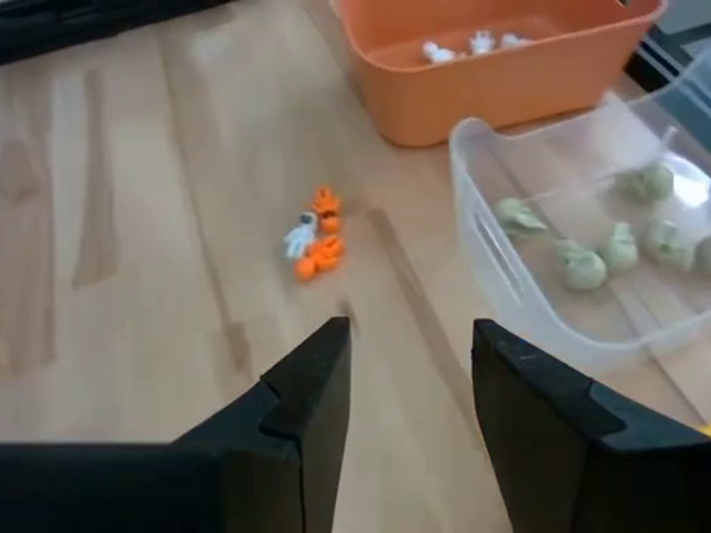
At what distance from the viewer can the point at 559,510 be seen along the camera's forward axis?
67 mm

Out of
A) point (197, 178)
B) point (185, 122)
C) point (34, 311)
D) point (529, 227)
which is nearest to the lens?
point (529, 227)

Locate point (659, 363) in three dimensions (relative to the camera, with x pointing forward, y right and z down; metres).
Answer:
(0.252, 0.164, 0.052)

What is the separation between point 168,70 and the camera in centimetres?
43.0

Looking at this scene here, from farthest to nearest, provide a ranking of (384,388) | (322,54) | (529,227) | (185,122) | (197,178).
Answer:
1. (322,54)
2. (185,122)
3. (197,178)
4. (529,227)
5. (384,388)

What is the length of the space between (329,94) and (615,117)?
22.1 cm

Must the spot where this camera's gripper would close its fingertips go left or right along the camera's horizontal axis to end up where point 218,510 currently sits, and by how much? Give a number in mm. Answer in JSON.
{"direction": "left", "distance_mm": 25}

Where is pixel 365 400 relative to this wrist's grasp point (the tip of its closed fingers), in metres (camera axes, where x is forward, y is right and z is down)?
(0.151, -0.009, 0.054)

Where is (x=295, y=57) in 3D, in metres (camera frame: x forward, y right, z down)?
(0.423, -0.052, -0.184)

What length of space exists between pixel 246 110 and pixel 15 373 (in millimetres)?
243

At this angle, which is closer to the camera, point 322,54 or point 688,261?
point 688,261

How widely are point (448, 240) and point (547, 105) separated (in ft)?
0.417

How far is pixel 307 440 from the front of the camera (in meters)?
0.062

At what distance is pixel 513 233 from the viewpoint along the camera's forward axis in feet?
0.964

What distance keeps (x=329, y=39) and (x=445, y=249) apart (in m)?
0.245

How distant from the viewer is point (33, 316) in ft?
1.014

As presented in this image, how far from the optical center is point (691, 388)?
0.799 feet

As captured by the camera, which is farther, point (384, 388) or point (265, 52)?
point (265, 52)

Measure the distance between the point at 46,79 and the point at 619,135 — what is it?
0.487 metres

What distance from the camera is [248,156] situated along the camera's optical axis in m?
0.365

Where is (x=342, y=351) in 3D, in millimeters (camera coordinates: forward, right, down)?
(88, -2, 15)

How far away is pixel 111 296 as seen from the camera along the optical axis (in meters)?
0.310

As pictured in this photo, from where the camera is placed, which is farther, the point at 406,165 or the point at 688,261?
the point at 406,165

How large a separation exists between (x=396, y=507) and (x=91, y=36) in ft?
1.597

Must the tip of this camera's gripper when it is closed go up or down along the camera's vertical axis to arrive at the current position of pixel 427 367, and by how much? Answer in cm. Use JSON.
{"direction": "down", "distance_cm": 3.8}

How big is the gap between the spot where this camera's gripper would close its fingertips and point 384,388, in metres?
0.160

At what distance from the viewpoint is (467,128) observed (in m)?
0.246
